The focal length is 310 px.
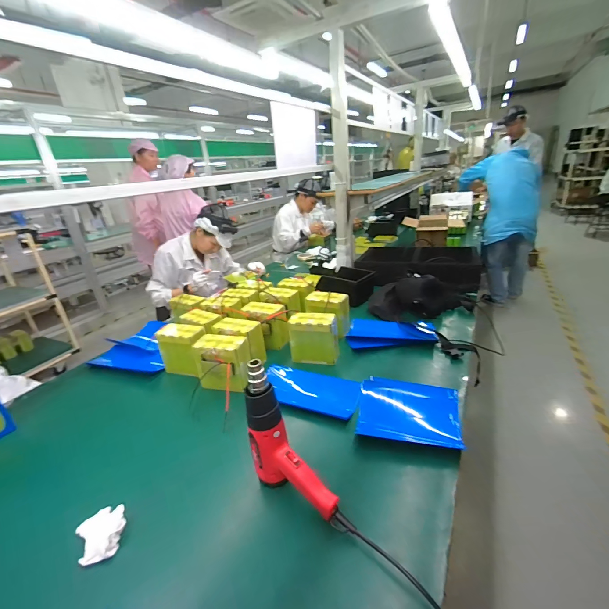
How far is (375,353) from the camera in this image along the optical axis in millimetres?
1040

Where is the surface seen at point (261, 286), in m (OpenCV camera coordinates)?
(-0.174, -0.072, 1.279)

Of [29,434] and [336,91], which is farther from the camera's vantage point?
[336,91]

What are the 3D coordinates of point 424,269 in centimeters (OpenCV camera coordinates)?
(51.5, -15.1, 134.4)

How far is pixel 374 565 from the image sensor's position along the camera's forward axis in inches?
19.67

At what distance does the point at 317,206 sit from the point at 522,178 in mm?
1518

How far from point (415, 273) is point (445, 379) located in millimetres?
538

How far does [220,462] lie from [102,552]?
0.266 meters

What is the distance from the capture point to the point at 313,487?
1.794 feet

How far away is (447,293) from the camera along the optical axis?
1259 mm

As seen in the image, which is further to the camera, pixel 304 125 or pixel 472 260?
pixel 472 260

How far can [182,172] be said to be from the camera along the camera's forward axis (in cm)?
213.7

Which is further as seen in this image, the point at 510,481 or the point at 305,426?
the point at 510,481

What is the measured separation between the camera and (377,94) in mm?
1879

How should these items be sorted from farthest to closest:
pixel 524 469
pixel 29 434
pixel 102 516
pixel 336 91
pixel 524 469 → pixel 336 91 → pixel 29 434 → pixel 102 516

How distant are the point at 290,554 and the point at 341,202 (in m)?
1.260

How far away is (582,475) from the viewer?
1313mm

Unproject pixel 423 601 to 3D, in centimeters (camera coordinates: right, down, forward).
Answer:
(16.7, 41.6, 44.1)

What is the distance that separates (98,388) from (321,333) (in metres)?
0.768

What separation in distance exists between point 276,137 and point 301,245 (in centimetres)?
134.9

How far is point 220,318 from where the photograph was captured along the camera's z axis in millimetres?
1056

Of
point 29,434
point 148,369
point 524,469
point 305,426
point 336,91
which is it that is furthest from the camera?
point 524,469

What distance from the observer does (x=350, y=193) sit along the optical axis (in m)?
1.485
